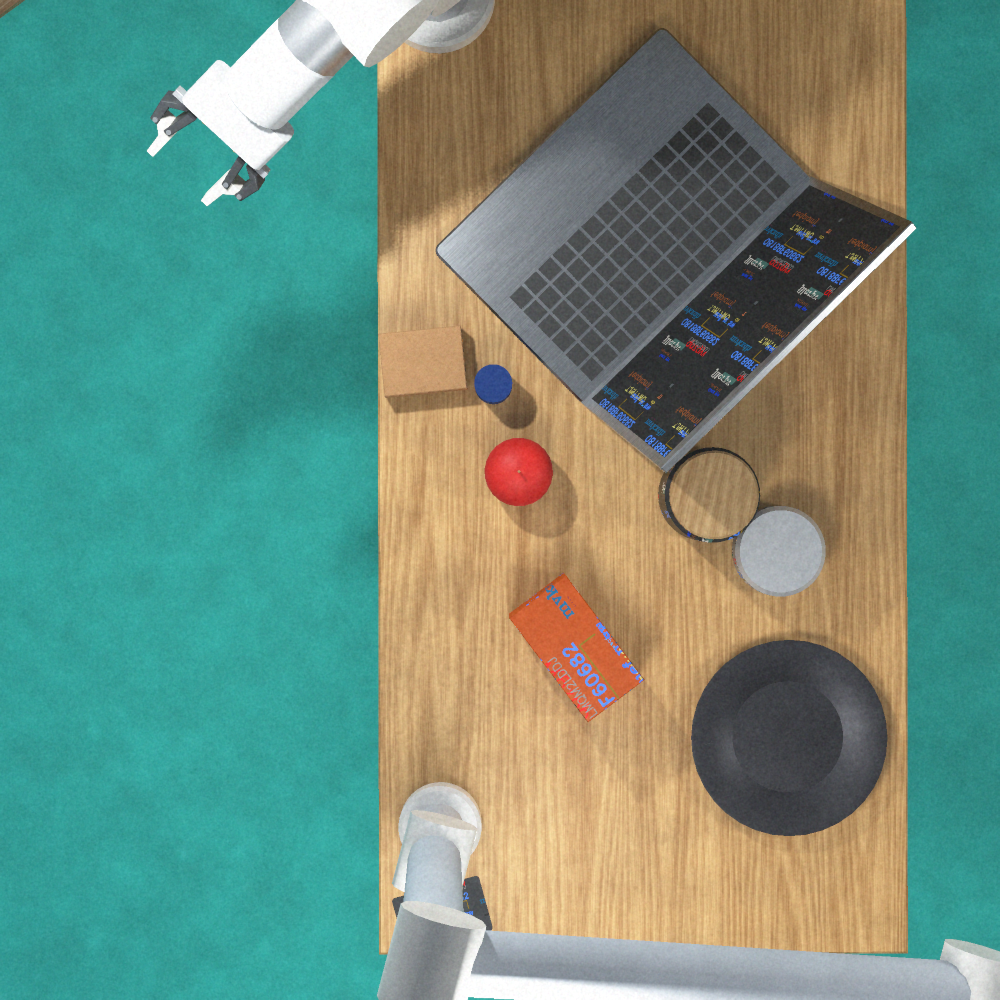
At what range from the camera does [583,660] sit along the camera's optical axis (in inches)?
75.84

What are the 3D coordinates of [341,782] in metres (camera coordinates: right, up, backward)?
(-0.214, -0.382, -2.836)

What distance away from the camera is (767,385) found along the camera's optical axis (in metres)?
1.996

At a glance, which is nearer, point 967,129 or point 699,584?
point 699,584

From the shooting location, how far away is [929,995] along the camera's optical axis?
1.563 meters

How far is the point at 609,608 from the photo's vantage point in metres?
1.996

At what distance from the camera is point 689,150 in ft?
6.506

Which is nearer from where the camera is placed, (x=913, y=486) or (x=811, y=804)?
(x=811, y=804)

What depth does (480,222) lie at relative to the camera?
6.510 ft

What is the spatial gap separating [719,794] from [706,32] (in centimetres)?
72.3

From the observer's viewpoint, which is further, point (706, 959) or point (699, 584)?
point (699, 584)

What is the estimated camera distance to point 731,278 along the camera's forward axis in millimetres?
1955

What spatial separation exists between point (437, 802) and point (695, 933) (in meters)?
0.279

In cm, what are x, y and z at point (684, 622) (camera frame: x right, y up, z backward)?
(17.6, -11.7, -199.6)

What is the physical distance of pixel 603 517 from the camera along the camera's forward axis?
1.996 metres

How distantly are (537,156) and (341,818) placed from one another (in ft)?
3.825

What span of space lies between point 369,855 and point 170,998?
0.331 meters

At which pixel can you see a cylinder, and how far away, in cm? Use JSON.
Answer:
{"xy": [493, 384], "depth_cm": 195.4}
